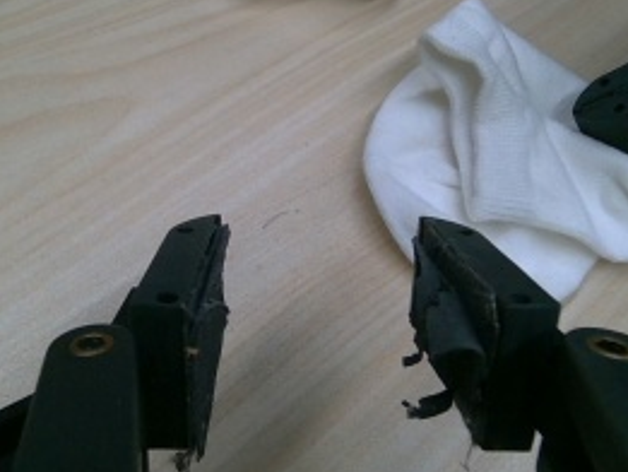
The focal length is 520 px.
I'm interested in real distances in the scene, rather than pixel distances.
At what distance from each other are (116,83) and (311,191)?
7.1 cm

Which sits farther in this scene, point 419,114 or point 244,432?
point 419,114

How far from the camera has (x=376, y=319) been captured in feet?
0.448

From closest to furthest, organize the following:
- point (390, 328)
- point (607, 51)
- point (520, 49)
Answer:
1. point (390, 328)
2. point (520, 49)
3. point (607, 51)

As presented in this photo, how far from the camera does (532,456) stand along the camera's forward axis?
125mm

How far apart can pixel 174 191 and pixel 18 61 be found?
0.228 ft

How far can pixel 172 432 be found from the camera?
0.208ft

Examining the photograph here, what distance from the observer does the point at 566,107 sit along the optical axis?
177 millimetres

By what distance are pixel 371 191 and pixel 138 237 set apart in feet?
0.217

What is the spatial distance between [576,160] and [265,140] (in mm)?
94

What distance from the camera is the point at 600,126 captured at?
164mm

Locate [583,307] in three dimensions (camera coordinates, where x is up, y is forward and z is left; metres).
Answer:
(-0.020, 0.151, -0.075)

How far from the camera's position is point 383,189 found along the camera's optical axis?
150mm

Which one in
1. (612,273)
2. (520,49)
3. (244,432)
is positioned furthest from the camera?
(520,49)

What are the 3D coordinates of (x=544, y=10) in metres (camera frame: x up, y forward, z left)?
(0.094, 0.225, -0.096)

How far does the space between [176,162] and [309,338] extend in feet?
0.208

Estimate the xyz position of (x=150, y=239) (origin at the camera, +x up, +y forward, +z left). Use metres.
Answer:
(-0.001, 0.135, 0.043)

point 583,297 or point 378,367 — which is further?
point 583,297

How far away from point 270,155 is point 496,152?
65mm

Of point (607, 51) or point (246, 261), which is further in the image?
point (607, 51)

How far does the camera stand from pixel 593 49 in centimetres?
21.6

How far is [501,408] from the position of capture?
0.203ft

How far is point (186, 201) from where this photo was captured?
5.63 inches
